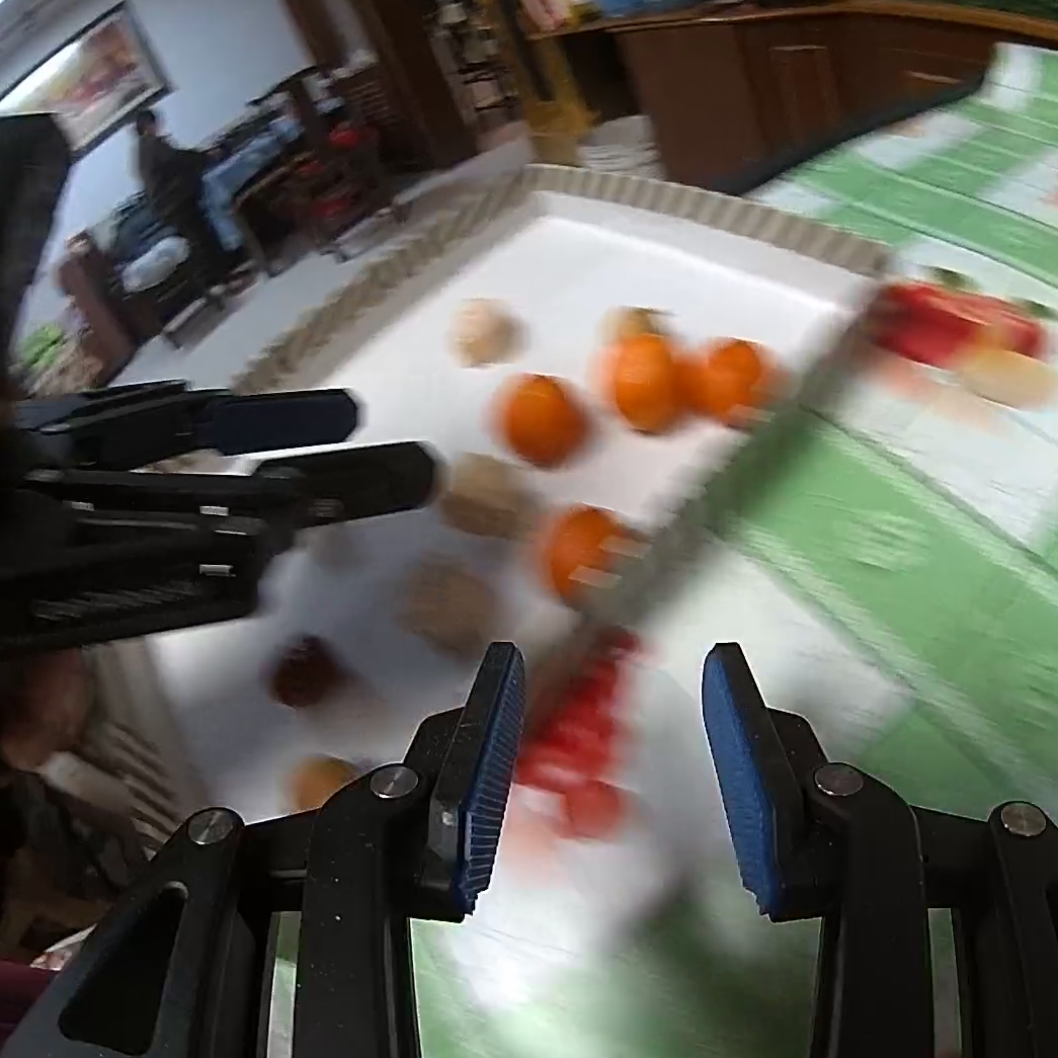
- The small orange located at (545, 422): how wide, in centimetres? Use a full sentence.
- For the small orange located at (545, 422), the width is 2.8 cm.
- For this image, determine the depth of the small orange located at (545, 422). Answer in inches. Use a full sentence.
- The small orange located at (545, 422) sits 8.1 in from the camera.
